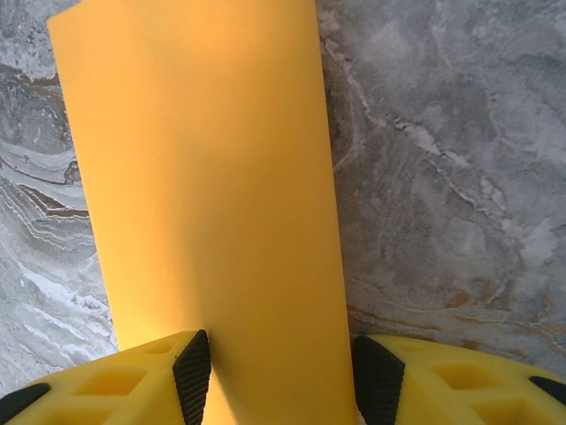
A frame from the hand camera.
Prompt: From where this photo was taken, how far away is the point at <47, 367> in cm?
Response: roughly 13.9 cm

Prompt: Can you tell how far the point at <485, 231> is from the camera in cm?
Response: roughly 7.3 cm

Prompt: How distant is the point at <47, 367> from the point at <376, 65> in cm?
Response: roughly 16.4 cm

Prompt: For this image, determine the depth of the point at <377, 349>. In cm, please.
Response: roughly 8.0 cm

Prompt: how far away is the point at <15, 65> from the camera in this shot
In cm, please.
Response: roughly 11.0 cm

